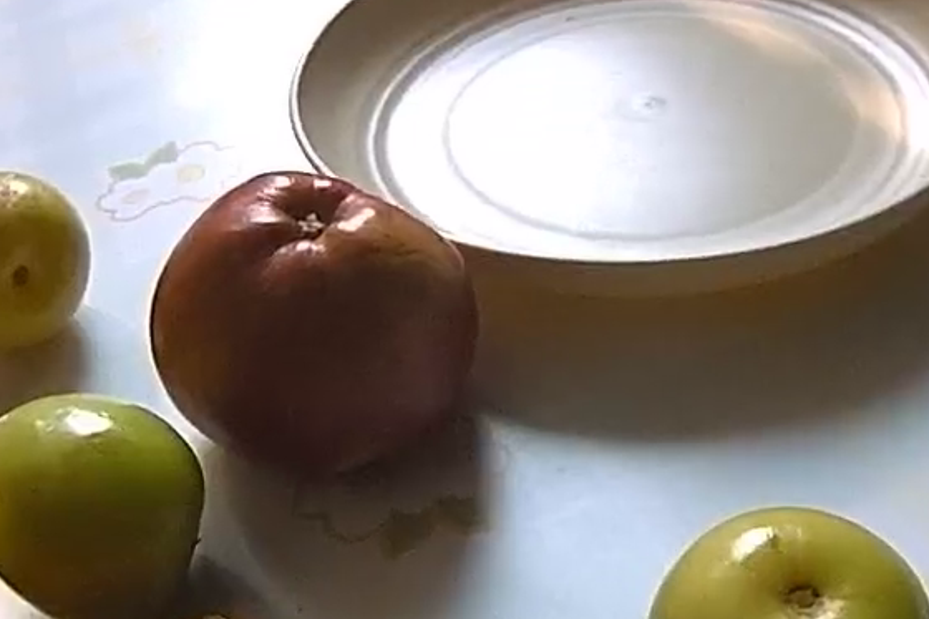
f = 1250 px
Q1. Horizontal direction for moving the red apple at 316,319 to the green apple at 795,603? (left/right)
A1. right

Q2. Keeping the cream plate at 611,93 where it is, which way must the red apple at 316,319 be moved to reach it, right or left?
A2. right

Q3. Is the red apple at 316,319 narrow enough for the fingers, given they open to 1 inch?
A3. No

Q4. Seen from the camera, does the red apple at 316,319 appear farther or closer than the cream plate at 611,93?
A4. closer

